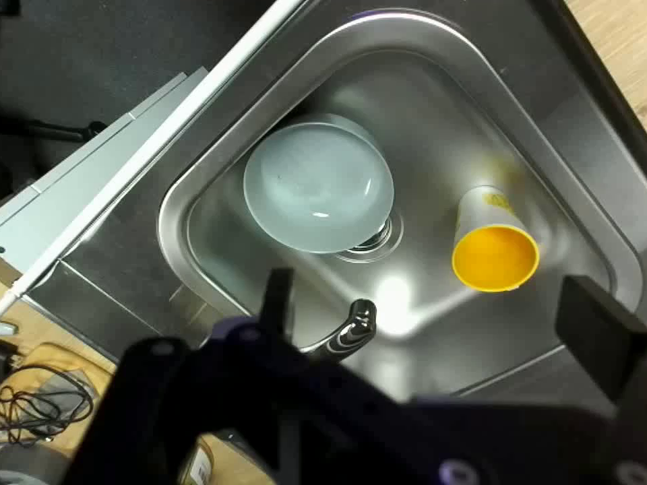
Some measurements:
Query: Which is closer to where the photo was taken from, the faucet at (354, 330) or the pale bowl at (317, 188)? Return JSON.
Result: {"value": "faucet"}
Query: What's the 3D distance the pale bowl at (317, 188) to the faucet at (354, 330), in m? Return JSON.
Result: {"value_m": 0.279}
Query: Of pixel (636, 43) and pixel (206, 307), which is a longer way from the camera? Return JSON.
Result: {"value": "pixel (206, 307)"}
